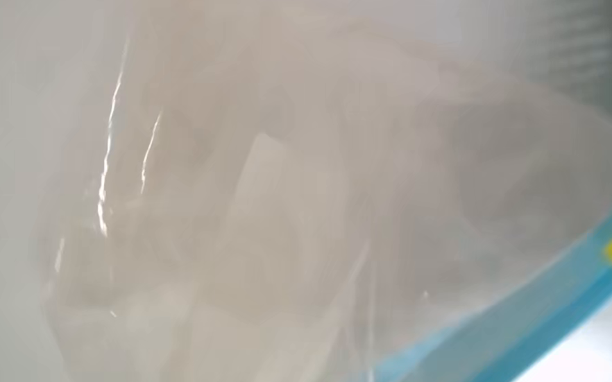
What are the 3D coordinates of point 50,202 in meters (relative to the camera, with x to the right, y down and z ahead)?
(-0.192, 0.008, 0.387)

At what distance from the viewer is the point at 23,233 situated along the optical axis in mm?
394

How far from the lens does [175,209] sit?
0.364 meters

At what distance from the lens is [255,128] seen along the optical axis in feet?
1.128

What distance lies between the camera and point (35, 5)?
14.70 inches

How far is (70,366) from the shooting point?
0.399m

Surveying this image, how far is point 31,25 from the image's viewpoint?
1.231ft

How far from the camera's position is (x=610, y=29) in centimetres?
29.5

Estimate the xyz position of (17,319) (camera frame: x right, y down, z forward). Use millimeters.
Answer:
(-225, 95, 404)

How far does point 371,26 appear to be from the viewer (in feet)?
1.066

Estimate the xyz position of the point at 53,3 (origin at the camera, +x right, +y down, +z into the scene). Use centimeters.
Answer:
(-18.2, -12.9, 37.0)

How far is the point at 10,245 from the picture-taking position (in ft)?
1.305
